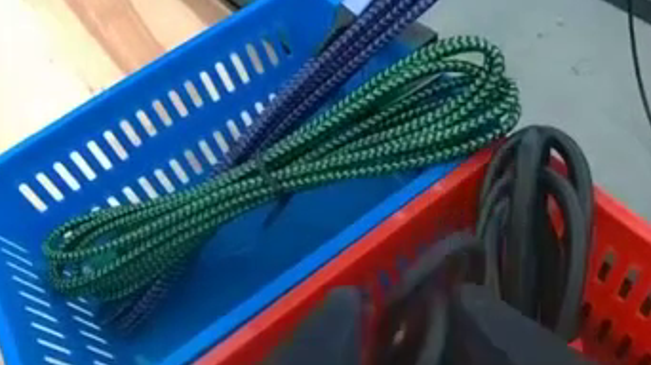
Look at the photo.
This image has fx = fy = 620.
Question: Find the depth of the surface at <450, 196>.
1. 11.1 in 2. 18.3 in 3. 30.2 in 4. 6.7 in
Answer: 4.

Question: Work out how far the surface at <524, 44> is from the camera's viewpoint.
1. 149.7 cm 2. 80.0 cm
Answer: 1.

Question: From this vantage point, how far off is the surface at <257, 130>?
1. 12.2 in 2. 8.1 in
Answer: 2.

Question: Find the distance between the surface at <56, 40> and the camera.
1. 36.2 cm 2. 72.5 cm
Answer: 1.

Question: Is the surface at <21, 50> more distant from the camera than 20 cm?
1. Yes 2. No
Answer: 1.

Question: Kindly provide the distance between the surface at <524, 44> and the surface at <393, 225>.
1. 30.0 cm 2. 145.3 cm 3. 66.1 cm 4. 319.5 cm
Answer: 2.

